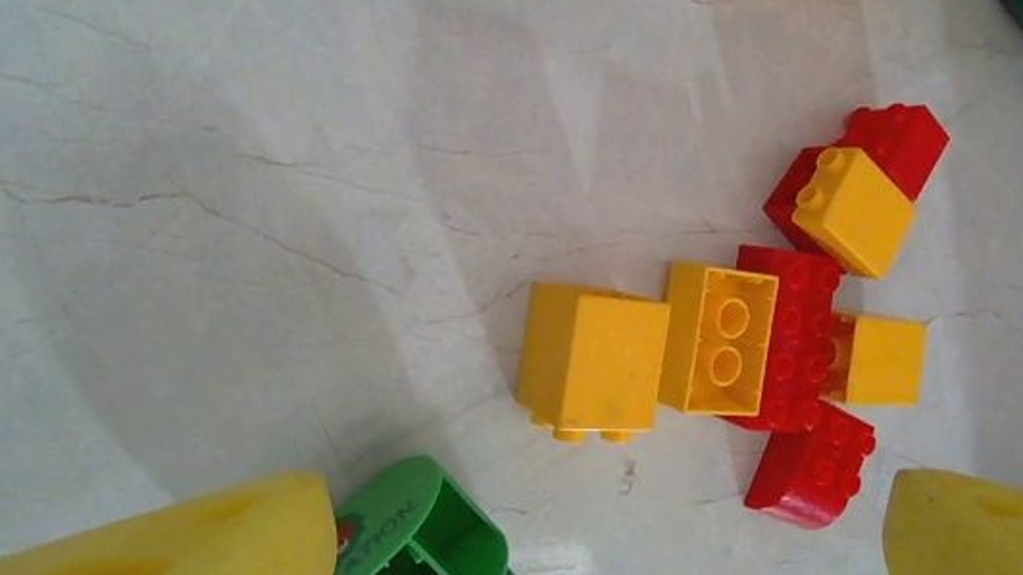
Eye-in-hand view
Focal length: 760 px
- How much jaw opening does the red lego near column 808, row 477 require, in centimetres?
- 3.7 cm
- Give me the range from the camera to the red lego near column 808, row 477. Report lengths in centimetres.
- 27.3 cm
